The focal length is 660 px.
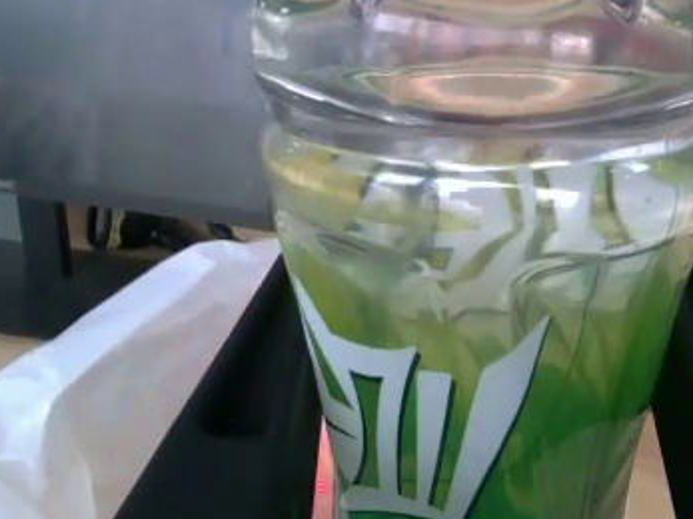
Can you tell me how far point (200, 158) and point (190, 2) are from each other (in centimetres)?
12.5

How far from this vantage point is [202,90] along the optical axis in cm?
55.5

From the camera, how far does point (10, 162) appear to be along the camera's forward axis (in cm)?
60.7

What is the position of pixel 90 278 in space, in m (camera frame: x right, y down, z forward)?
(-0.244, 0.018, 0.667)

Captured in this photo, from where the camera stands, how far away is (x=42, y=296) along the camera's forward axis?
0.631 meters

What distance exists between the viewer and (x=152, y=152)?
1.883 feet

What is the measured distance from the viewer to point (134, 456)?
13.19 inches

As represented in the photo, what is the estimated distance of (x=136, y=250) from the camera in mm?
743

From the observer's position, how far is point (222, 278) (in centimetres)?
32.7

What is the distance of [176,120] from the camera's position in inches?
22.22

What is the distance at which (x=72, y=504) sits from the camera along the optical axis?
0.983 ft

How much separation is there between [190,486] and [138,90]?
0.546 m

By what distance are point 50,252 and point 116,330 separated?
40.7 cm

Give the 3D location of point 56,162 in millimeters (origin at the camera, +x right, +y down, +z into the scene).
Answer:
(-247, -84, 597)

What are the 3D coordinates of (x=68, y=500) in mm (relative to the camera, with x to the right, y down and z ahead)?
(-117, 103, 295)
